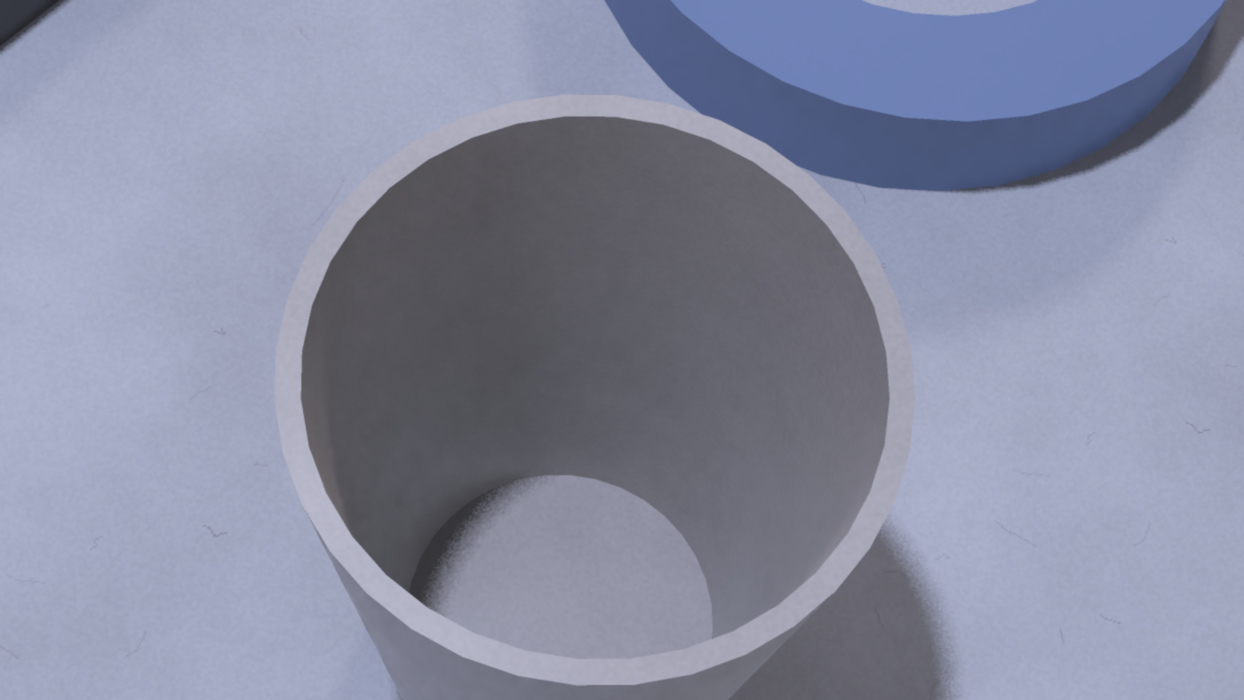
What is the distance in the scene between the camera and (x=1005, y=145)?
1.323 ft

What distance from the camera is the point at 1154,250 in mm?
414

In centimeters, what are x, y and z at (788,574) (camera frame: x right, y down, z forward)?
(2.2, 2.9, 32.7)

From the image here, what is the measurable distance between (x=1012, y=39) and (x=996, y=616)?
3.60 inches

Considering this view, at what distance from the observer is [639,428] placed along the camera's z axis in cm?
36.9

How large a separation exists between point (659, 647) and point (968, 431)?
63 millimetres

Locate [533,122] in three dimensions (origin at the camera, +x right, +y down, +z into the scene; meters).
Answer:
(-0.011, -0.028, 0.305)

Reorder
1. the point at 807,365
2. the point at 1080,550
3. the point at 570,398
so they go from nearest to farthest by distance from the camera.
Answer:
the point at 807,365, the point at 570,398, the point at 1080,550

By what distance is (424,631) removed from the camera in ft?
0.91

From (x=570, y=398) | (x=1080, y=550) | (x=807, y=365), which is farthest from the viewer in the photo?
(x=1080, y=550)

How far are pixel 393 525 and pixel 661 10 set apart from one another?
10.0 cm

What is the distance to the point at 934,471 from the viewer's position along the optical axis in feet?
1.30

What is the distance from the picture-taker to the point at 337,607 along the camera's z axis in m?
0.38

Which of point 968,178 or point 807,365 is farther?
point 968,178

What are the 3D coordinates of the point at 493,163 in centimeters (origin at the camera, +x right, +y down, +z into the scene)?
(-1.6, -2.3, 30.9)

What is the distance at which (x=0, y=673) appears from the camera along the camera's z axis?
14.66 inches

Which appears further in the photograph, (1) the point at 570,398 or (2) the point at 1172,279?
(2) the point at 1172,279

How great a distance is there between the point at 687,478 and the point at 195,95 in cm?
10.9

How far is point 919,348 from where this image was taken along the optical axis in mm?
404

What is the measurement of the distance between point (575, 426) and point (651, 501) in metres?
0.02

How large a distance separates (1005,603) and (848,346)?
0.09 metres

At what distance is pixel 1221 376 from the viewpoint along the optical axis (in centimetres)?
40.6
